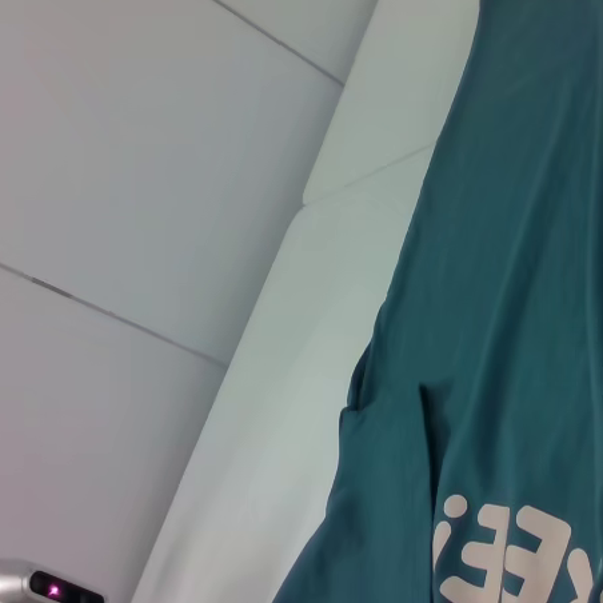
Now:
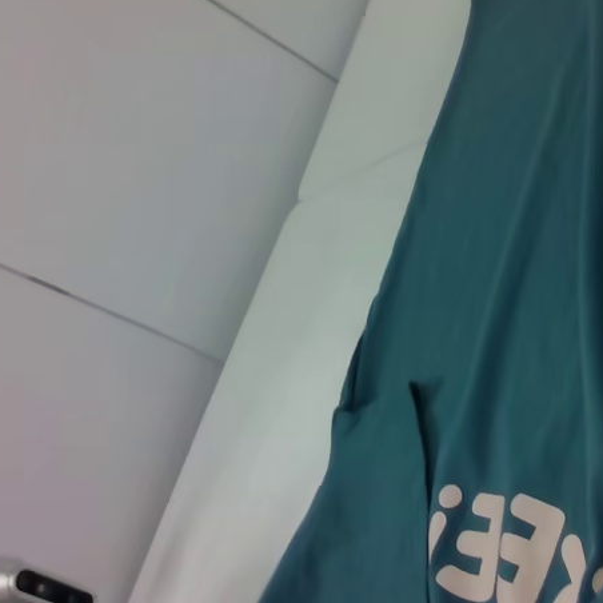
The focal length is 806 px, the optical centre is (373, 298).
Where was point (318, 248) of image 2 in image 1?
[323, 252]
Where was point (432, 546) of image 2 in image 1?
[436, 556]
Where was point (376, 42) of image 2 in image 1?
[384, 44]
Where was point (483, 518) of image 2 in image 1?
[489, 529]
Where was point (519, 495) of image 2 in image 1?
[525, 507]
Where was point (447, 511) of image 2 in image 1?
[452, 521]
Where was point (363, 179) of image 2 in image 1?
[369, 183]
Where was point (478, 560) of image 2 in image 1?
[483, 572]
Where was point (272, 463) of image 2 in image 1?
[276, 468]
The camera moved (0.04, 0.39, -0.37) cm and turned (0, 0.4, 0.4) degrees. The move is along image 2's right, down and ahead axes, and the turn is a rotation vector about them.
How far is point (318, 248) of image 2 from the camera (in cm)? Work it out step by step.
In image 1: (323, 252)
Lens distortion: small
Without the rotation = (323, 252) rotated by (0, -0.4, -0.4) degrees = (317, 252)
Parallax in y = 252 - 248 = 4 px, too small to triangulate
Depth by eye ≈ 84.9 cm
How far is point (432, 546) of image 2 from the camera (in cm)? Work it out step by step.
In image 1: (436, 556)
Lens distortion: small
Without the rotation = (436, 556) rotated by (0, -0.4, -0.4) degrees = (432, 555)
Parallax in y = 555 - 546 = 9 px, too small to triangulate
Depth by eye ≈ 43.6 cm
